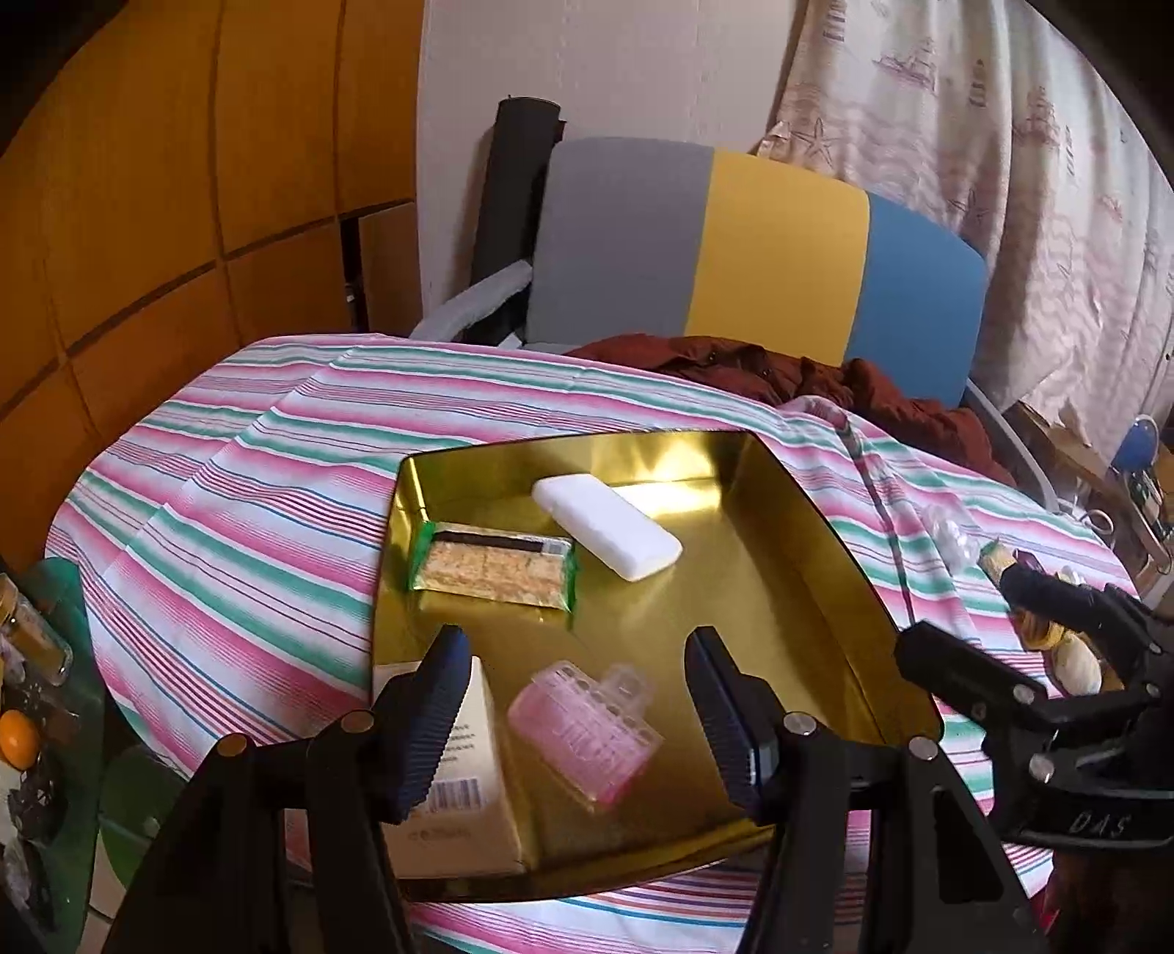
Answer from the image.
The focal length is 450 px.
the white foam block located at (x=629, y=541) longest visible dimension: 99 mm.
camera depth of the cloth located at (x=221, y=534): 295 mm.
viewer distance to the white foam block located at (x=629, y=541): 280 mm.
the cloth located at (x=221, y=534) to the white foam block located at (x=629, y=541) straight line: 333 mm.
